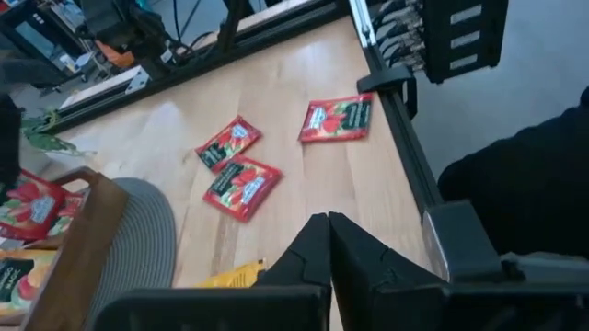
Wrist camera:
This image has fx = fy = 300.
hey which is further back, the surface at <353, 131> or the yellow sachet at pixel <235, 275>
surface at <353, 131>
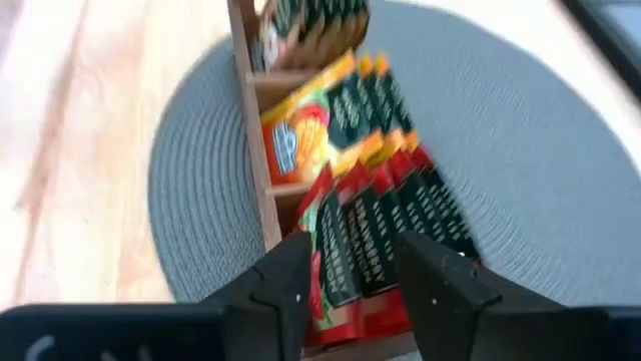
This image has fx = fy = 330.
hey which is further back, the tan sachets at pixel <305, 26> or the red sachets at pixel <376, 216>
tan sachets
